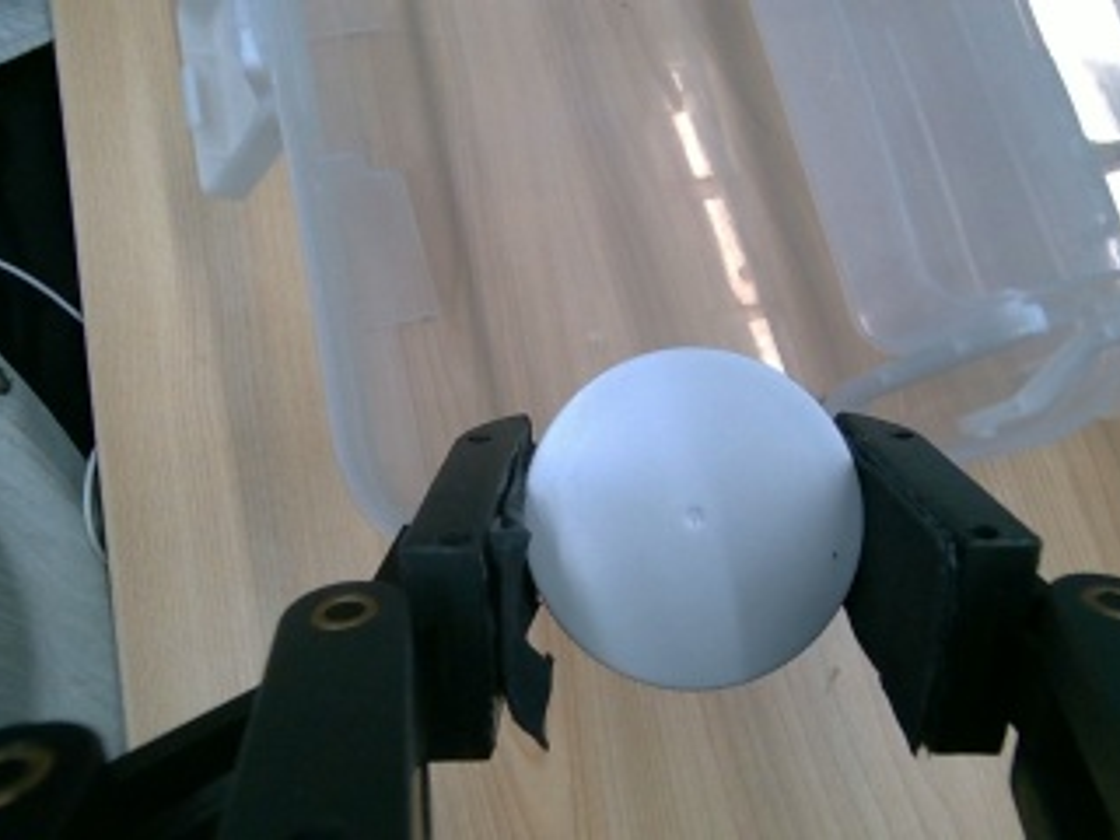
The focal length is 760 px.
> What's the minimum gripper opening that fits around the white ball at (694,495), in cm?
3.9 centimeters
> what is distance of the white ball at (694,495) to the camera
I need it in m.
0.087 meters
